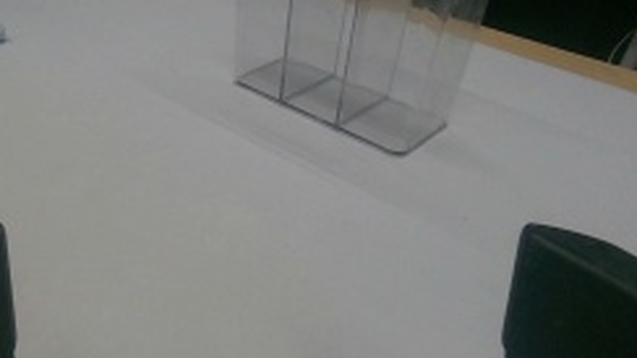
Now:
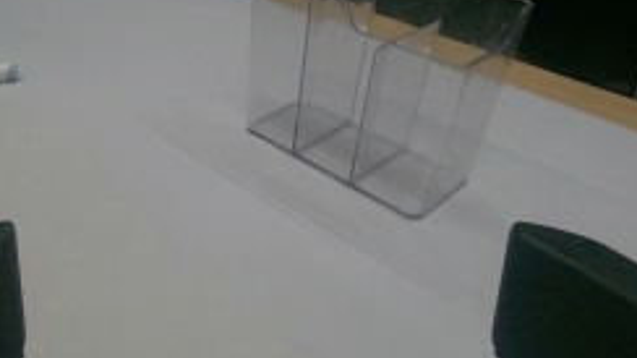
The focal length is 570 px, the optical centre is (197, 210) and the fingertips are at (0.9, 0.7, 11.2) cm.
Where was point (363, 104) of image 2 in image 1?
[345, 59]
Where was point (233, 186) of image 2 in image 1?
[223, 132]
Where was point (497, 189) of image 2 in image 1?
[476, 131]
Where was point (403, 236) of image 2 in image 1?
[390, 171]
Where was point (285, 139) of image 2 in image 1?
[272, 90]
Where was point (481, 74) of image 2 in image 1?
[454, 29]
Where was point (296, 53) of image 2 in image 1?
[281, 17]
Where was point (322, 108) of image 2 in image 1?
[307, 64]
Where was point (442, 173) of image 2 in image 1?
[424, 117]
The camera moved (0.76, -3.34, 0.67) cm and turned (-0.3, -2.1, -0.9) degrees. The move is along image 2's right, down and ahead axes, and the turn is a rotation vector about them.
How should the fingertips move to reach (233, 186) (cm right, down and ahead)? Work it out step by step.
In image 1: (223, 132)
Lens distortion: small
With the camera's turn undone = (223, 132) rotated by (0.3, 2.1, 0.9) degrees = (245, 129)
Parallax in y = 129 - 186 = -57 px
Pixels from centre = 129 - 210 = -81 px
Depth = (focal length * move down - pixels from centre * move ahead) / parallax = (570 * (-3.34) - (-81) * 0.67) / (-57) = (-1903.8 - (-54.27)) / (-57) = -1849.53 / (-57) = 32.4 cm
Right of the camera = (x - centre x) * depth / focal length = (233 - 197) * 32.4 / 570 = 2.0 cm
Down from the camera = (y - centre y) * depth / focal length = (186 - 210) * 32.4 / 570 = -1.4 cm
Offset = (right, down, depth) - fingertips = (2.0, -1.4, 32.4) - (0.9, 0.7, 11.2) = (1.1, -2.1, 21.2) cm
Is that point where the fingertips would close? no
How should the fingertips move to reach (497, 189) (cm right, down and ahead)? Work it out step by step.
In image 1: (476, 131)
Lens distortion: small
With the camera's turn undone = (476, 131) rotated by (0.3, 2.1, 0.9) degrees = (504, 131)
Parallax in y = 131 - 189 = -58 px
Pixels from centre = 131 - 210 = -79 px
Depth = (focal length * move down - pixels from centre * move ahead) / parallax = (570 * (-3.34) - (-79) * 0.67) / (-58) = (-1903.8 - (-52.93)) / (-58) = -1850.87 / (-58) = 31.9 cm
Right of the camera = (x - centre x) * depth / focal length = (497 - 197) * 31.9 / 570 = 16.8 cm
Down from the camera = (y - centre y) * depth / focal length = (189 - 210) * 31.9 / 570 = -1.2 cm
Offset = (right, down, depth) - fingertips = (16.8, -1.2, 31.9) - (0.9, 0.7, 11.2) = (15.9, -1.9, 20.7) cm
Is that point where the fingertips would close? no
